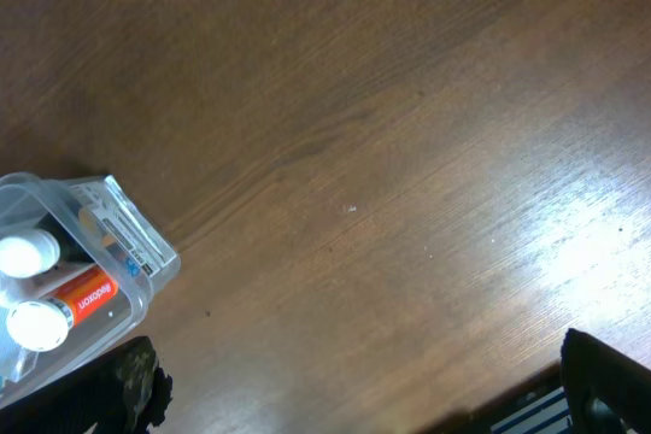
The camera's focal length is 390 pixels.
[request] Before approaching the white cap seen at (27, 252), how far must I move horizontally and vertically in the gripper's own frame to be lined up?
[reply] left by 21 cm, down by 6 cm
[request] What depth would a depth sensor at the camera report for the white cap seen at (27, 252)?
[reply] around 25 cm
